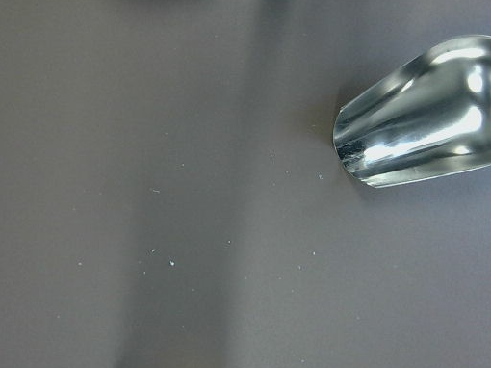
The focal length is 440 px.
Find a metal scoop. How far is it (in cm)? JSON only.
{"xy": [455, 112], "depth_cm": 33.0}
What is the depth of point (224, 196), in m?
0.37
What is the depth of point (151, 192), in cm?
37.8
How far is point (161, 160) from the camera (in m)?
0.38
